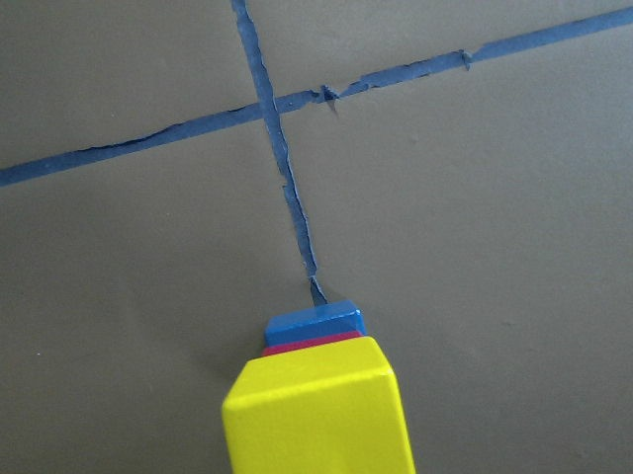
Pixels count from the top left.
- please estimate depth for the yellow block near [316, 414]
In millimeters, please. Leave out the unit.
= 140
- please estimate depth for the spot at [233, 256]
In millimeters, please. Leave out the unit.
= 275
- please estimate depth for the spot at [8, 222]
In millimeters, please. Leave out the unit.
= 270
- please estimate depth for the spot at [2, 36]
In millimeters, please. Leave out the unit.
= 272
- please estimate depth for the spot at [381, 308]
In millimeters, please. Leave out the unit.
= 278
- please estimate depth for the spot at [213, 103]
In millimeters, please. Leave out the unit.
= 277
